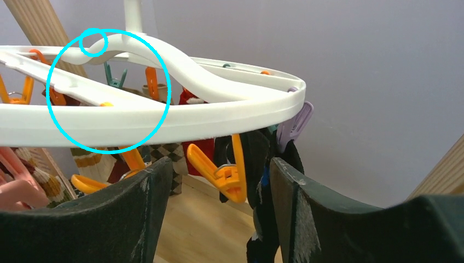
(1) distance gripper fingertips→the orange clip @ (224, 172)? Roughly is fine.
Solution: 4 cm
